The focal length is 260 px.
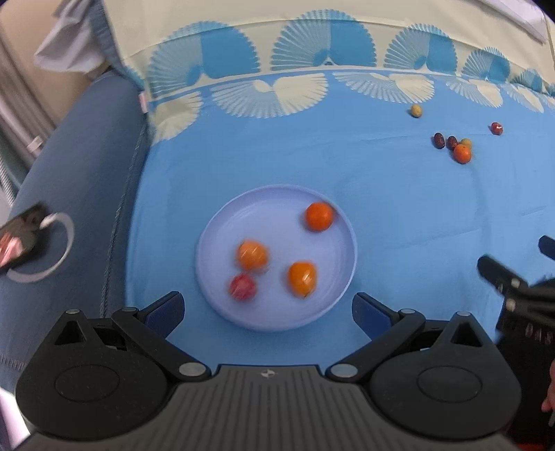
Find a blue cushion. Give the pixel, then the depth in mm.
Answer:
(76,167), 307 mm

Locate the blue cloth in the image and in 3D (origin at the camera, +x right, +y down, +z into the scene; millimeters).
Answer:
[382, 215], at (163, -23, 354)

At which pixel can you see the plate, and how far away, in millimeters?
(222, 305), 298 millimeters

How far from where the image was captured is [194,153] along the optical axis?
47.9cm

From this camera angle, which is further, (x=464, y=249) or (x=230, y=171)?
(x=230, y=171)

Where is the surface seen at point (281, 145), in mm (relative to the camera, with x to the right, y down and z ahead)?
(19, -160, 459)

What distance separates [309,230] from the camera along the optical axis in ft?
1.152

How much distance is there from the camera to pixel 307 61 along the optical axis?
53.4 centimetres

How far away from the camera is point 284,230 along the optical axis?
356 millimetres

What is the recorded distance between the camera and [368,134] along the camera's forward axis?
44.5 centimetres

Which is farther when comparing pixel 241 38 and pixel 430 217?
pixel 241 38

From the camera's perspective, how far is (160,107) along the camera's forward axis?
0.538 m

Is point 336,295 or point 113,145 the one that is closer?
point 336,295

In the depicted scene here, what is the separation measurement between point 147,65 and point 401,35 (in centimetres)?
65.4

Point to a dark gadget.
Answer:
(17, 239)

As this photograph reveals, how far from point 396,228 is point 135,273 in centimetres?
38.4

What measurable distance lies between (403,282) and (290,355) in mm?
169

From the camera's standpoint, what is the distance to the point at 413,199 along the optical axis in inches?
14.16

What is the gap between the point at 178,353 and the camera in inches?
2.61

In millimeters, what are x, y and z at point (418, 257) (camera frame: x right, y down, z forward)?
(202, 36, 310)

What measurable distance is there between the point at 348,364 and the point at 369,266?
10.88 inches
